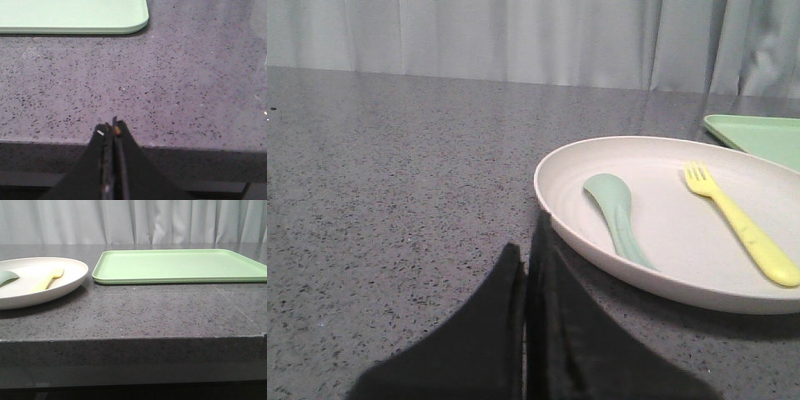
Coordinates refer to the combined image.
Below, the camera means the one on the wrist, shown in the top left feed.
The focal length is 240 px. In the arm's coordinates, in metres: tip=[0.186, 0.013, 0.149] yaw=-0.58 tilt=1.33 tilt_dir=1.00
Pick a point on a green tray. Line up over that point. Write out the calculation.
Green tray: pixel (49, 4)
Going straight down, the gripper lands at: (117, 194)
Gap right in the picture ≈ -0.097 m
Gap up in the picture ≈ 0.311 m
Picture right, in the arm's axes = (cos(yaw), sin(yaw)) = (cos(-0.58), sin(-0.58)) = (0.836, -0.548)
Picture up, in the arm's axes = (-sin(yaw), cos(yaw)) = (0.548, 0.836)
Move = gap right × picture right + gap up × picture up = -0.097 × (0.836, -0.548) + 0.311 × (0.548, 0.836) = (0.089, 0.313) m
Target = tip + move = (0.186, 0.013) + (0.089, 0.313) = (0.275, 0.326) m
Distance to move = √(0.089² + 0.313²) = 0.325 m
Lined up already (within 0.02 m)? 0.325 ≥ 0.02, so no
